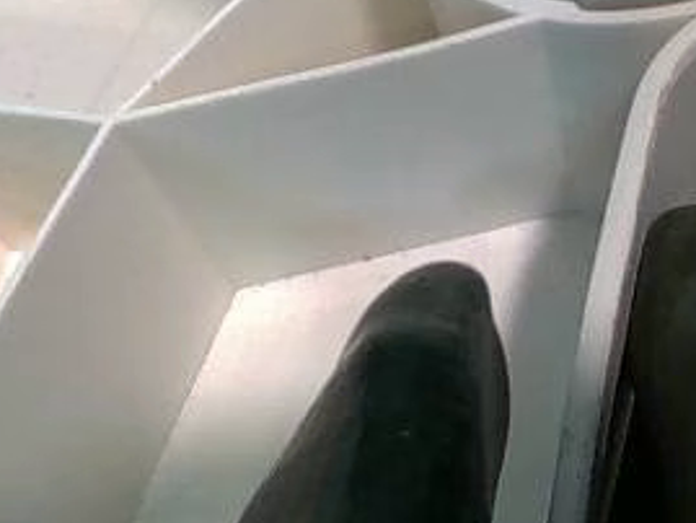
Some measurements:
Of the two, point (42,431) and point (402,32), the one nearest the camera is point (42,431).
The distance between the lens and point (50,345) is 10.8 cm.
Between point (208,286) and point (319,112), the one that lies farther from the camera is point (208,286).
